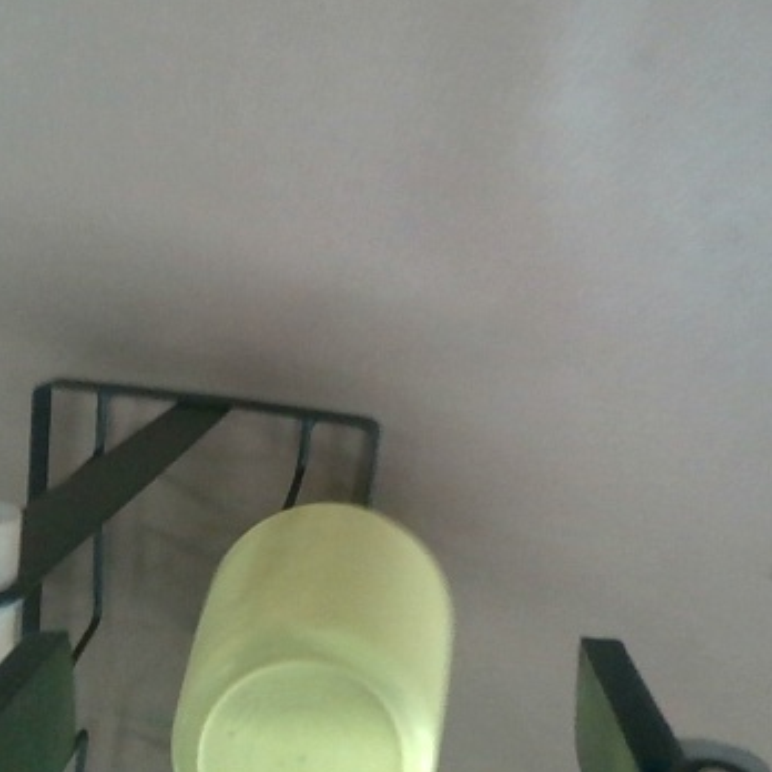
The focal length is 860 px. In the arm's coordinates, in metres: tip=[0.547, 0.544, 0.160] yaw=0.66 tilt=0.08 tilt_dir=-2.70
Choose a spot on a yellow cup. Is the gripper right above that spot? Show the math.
Yellow cup: pixel (316, 686)
Spot straight below the gripper: (372, 532)
Error right in the image ≈ -0.008 m
Error up in the image ≈ -0.018 m
Image right, in the arm's axes = (cos(yaw), sin(yaw)) = (cos(0.66), sin(0.66)) = (0.790, 0.613)
Image up, in the arm's axes = (-sin(yaw), cos(yaw)) = (-0.613, 0.790)
Move = error right × image right + error up × image up = -0.008 × (0.790, 0.613) + (-0.018) × (-0.613, 0.790) = (0.005, -0.019) m
Goal = tip + move = (0.547, 0.544) + (0.005, -0.019) = (0.552, 0.525) m
Length of the move = √(0.005² + (-0.019)²) = 0.01965 m
Lined up (within 0.02 m)? 0.01965 < 0.02, so yes
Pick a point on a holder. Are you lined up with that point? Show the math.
Holder: pixel (154, 453)
Spot straight below the gripper: (372, 532)
Error right in the image ≈ -0.075 m
Error up in the image ≈ 0.013 m
Image right, in the arm's axes = (cos(yaw), sin(yaw)) = (cos(0.66), sin(0.66)) = (0.790, 0.613)
Image up, in the arm's axes = (-sin(yaw), cos(yaw)) = (-0.613, 0.790)
Move = error right × image right + error up × image up = -0.075 × (0.790, 0.613) + 0.013 × (-0.613, 0.790) = (-0.067, -0.036) m
Goal = tip + move = (0.547, 0.544) + (-0.067, -0.036) = (0.480, 0.508) m
Length of the move = √((-0.067)² + (-0.036)²) = 0.076 m
Lined up (within 0.02 m)? 0.076 ≥ 0.02, so no
